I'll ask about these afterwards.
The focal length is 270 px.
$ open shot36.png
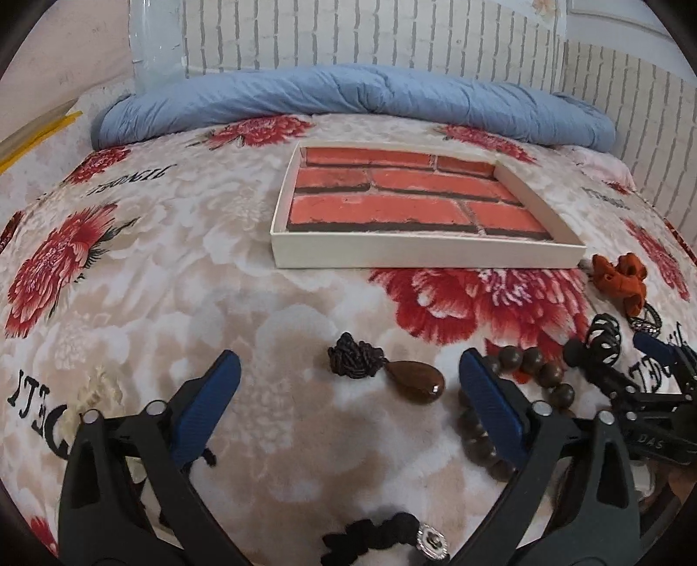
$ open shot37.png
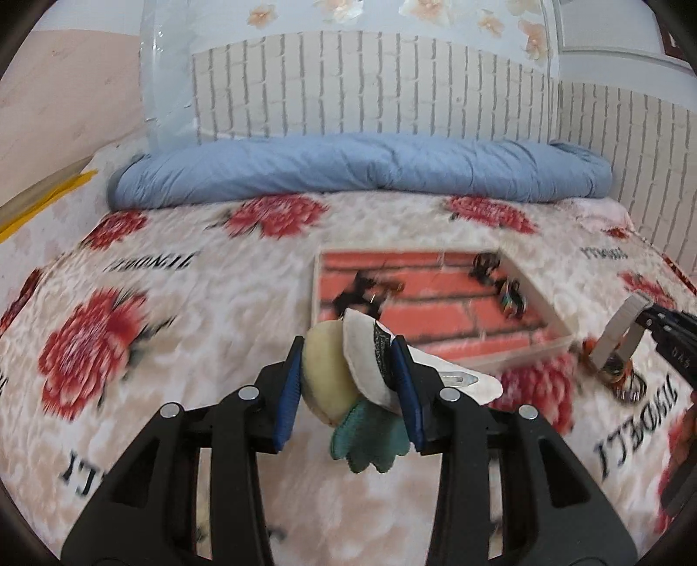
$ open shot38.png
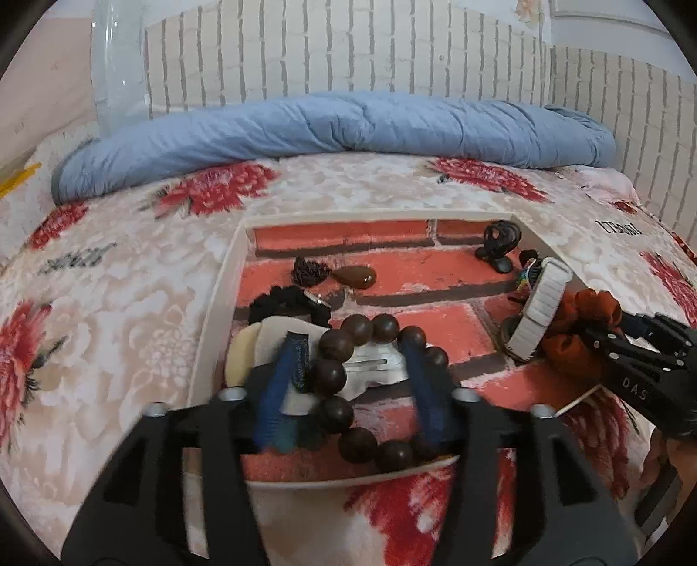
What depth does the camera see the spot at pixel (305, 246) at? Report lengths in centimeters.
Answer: 27.5 centimetres
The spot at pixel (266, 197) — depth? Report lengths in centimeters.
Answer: 38.9 centimetres
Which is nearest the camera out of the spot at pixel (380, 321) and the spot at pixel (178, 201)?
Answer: The spot at pixel (380, 321)
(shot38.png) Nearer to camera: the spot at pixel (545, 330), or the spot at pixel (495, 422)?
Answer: The spot at pixel (495, 422)
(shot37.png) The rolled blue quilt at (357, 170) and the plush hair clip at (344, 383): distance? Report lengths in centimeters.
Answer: 70.9 centimetres
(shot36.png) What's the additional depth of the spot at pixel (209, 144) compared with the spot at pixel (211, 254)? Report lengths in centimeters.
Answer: 25.0 centimetres
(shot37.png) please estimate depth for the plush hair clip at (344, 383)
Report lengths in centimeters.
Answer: 9.5 centimetres
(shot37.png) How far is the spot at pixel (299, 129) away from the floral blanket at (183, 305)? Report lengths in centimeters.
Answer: 94.2 centimetres
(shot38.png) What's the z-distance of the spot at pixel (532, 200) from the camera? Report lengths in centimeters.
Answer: 41.5 centimetres
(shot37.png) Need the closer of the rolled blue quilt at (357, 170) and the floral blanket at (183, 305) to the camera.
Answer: The floral blanket
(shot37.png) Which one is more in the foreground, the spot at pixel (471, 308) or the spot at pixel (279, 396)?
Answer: The spot at pixel (279, 396)
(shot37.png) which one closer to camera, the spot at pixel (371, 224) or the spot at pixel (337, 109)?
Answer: The spot at pixel (371, 224)
